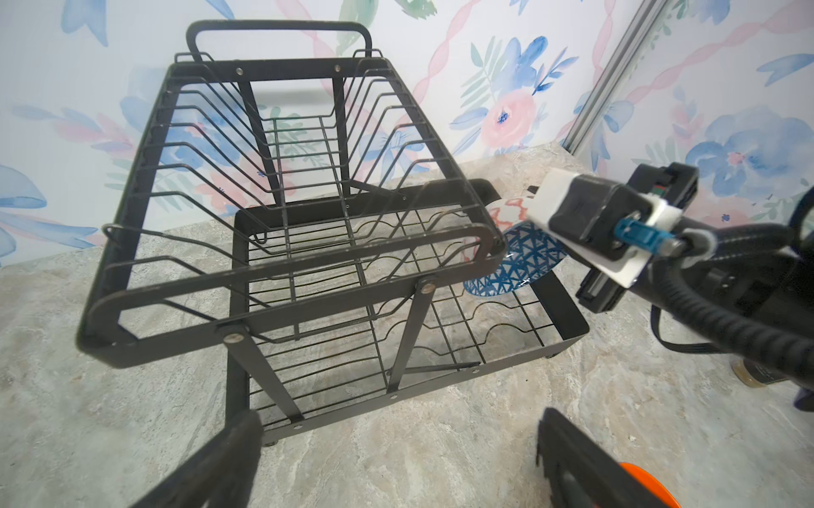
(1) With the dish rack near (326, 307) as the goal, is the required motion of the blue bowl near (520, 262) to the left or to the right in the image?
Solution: Left
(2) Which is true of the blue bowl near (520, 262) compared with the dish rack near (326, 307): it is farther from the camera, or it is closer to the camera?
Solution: Farther
